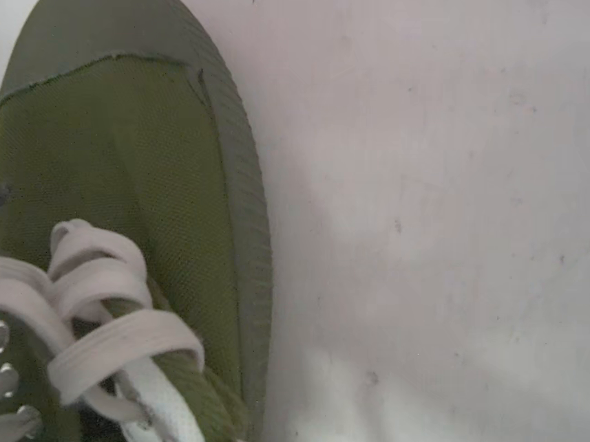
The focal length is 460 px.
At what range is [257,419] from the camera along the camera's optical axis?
0.411 feet

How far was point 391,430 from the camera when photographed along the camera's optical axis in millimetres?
130

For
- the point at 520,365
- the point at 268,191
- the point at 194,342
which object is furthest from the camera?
the point at 268,191

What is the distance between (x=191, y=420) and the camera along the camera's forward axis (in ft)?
0.315

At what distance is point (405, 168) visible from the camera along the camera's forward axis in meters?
0.135

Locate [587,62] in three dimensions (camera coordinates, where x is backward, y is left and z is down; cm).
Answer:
(-12.5, -6.5, -3.4)

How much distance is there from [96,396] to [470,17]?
129 mm

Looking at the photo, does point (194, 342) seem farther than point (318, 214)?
No

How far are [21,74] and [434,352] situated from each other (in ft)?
0.518

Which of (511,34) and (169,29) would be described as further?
(169,29)

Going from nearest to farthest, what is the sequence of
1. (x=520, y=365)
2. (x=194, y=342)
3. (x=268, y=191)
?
(x=194, y=342), (x=520, y=365), (x=268, y=191)

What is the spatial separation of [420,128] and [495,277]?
4.0cm

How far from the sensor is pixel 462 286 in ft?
0.419

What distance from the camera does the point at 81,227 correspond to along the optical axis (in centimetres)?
10.9

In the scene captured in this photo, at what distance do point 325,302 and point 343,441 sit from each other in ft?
0.116

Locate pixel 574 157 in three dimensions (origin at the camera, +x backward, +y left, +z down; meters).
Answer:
(-0.123, -0.062, -0.014)

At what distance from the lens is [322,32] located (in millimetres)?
148

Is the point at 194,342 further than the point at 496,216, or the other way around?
the point at 496,216

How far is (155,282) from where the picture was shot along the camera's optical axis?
0.124 meters

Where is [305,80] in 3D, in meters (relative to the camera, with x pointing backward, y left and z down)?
(-0.148, -0.002, -0.041)

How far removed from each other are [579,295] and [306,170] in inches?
2.78

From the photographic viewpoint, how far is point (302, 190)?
144 mm
